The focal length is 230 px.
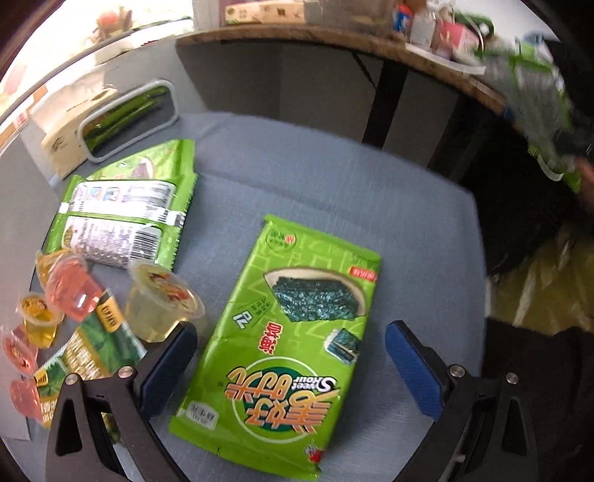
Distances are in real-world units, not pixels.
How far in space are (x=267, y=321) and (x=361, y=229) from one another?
0.318ft

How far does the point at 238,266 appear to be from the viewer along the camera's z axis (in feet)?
0.473

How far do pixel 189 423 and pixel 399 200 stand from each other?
0.222m

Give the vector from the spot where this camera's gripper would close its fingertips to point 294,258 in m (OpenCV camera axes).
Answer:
(0.001, -0.033, 0.003)

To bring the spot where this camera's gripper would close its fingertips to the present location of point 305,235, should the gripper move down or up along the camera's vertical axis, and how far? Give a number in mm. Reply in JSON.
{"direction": "up", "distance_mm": 47}

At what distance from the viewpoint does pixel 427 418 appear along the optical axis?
99mm

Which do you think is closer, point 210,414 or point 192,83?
point 210,414

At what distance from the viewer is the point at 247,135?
219 mm

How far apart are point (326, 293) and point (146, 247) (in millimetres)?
121

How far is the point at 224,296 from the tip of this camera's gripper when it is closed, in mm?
43

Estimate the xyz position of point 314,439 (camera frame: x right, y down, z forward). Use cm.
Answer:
(1.0, 8.7, 8.2)

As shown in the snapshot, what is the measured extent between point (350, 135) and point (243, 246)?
3.986 feet

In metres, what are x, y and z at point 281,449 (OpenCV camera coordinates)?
(-0.006, 0.090, 0.078)

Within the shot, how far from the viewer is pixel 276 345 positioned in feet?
0.353

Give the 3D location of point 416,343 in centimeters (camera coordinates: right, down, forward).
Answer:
(5.3, 3.7, 8.2)

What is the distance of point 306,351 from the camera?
10.6cm

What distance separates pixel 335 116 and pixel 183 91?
83.1cm

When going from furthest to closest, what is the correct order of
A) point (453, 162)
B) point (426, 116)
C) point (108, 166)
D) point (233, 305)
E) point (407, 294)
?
point (426, 116)
point (453, 162)
point (108, 166)
point (407, 294)
point (233, 305)

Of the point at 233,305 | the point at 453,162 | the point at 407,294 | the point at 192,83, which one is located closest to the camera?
the point at 233,305

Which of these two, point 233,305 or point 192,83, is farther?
point 192,83

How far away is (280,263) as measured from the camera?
131 millimetres

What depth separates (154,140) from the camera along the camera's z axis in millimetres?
219

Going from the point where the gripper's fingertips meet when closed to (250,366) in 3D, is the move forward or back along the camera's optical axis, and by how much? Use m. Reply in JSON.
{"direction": "back", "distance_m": 0.030}

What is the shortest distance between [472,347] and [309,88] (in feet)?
4.126

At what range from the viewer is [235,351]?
0.342 feet

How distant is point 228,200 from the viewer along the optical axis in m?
0.171

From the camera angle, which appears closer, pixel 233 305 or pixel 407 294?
pixel 233 305
